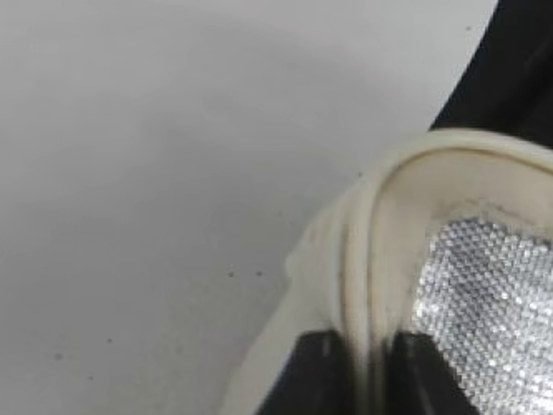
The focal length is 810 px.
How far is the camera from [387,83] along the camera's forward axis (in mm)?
284

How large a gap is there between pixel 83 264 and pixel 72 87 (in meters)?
0.060

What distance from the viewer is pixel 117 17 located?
0.921ft

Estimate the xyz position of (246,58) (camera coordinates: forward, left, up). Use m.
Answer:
(0.281, 0.010, 0.051)

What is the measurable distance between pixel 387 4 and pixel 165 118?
9.2 centimetres

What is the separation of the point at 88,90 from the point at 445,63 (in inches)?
4.88

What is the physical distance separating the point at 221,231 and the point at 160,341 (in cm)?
3.8

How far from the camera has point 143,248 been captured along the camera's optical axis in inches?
10.14

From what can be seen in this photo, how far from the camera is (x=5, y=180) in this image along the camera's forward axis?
0.852 feet

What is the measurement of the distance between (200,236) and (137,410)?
0.055 metres

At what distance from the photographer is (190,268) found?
0.257m

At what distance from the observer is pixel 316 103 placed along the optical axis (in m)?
0.279

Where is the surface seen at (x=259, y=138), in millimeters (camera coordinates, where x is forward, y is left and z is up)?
(273, 6, 23)

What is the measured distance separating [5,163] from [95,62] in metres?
0.044

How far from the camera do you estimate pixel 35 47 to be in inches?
10.80

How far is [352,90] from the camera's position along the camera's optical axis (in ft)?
0.925

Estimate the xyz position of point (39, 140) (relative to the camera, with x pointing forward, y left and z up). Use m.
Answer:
(0.265, 0.074, 0.021)

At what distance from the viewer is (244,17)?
0.939 ft
